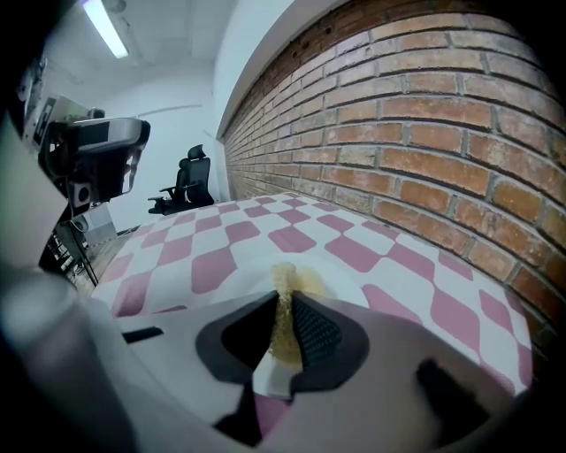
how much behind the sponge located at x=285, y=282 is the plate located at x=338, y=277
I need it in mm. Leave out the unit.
38
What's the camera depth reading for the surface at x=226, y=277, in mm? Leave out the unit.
159
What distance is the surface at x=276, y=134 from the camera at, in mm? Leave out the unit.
596
